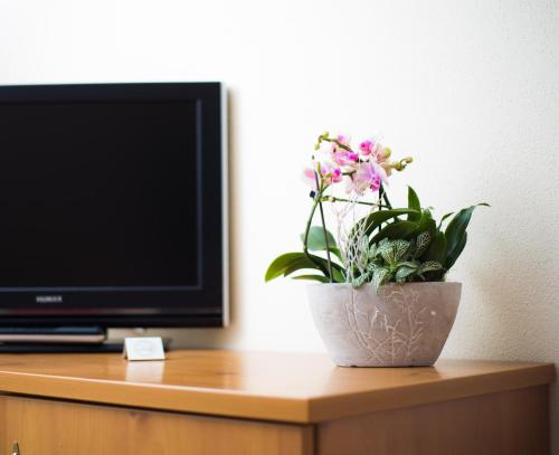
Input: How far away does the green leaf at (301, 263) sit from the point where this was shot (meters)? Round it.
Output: The camera is 2.2 meters from the green leaf at (301, 263).
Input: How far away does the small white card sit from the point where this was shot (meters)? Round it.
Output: The camera is 2.4 meters from the small white card.
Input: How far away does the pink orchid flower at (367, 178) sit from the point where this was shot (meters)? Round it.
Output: The camera is 2.1 meters from the pink orchid flower at (367, 178).
